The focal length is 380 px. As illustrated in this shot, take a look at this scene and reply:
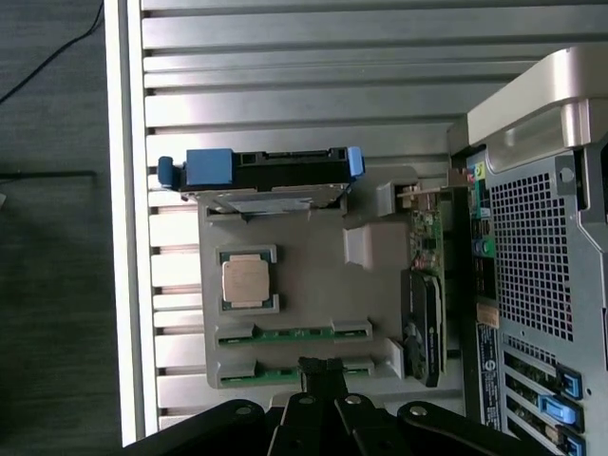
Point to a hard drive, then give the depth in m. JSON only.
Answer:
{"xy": [260, 172], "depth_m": 0.219}

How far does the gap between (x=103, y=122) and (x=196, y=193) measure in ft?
4.014

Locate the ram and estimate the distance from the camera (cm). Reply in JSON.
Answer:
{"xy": [276, 374], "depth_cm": 34.8}

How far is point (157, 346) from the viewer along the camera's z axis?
0.368 meters

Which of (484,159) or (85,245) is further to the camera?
(85,245)

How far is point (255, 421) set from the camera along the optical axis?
0.095 m

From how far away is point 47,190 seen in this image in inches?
47.88

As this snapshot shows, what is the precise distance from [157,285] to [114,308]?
3.168 ft

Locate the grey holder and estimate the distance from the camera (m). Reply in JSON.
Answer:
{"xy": [313, 275], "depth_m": 0.365}

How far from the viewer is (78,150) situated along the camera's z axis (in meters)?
1.225

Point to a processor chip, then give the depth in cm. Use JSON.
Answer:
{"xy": [247, 281], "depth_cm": 34.9}

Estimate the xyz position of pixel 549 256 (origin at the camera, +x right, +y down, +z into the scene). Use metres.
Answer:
(0.167, 0.016, 0.251)

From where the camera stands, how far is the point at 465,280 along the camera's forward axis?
365mm

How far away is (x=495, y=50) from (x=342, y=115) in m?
0.175

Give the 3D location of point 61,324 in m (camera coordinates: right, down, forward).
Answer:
(-0.781, 0.297, 1.195)

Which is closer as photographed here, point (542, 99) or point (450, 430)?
point (450, 430)

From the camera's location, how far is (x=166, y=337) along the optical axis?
0.368m

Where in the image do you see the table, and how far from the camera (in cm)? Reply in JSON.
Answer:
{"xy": [285, 57], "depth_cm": 37.9}

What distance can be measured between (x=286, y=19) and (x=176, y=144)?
171mm

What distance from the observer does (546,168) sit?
0.249 metres

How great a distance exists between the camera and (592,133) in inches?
8.42

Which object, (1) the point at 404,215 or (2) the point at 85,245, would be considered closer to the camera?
(1) the point at 404,215
